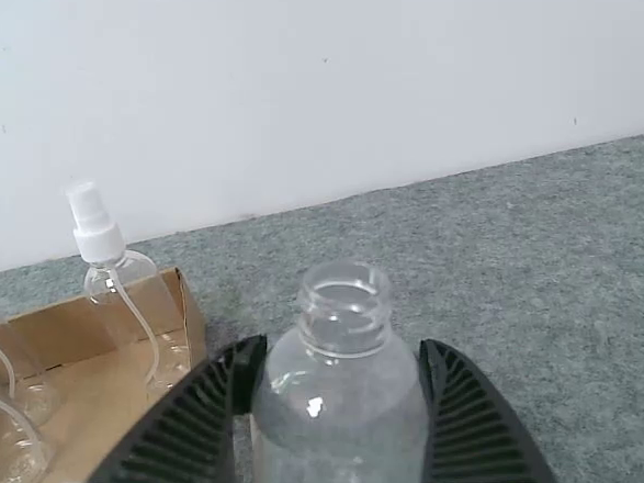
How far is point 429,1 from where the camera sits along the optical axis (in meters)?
0.41

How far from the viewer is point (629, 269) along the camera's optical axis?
35.2 centimetres

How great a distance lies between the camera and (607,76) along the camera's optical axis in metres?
0.48

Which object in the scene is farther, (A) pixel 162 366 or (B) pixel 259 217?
(B) pixel 259 217

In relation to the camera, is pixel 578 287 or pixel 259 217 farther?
pixel 259 217

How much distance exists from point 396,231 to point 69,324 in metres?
0.26

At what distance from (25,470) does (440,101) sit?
1.399 ft

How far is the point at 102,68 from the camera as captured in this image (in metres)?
0.40

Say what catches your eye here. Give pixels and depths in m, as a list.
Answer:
- uncapped bottle [341,396]: 0.112 m

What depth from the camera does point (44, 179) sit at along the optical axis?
0.45m

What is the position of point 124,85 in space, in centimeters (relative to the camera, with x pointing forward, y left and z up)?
(40.7, 15.8, 12.5)

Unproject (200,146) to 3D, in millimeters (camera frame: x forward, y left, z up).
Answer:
(447, 108, 84)

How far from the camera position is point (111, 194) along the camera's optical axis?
46.3 centimetres

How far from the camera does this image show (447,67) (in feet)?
1.46

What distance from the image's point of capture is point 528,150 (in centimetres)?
51.0

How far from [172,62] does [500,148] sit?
32.1 cm

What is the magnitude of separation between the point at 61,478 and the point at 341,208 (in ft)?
0.97
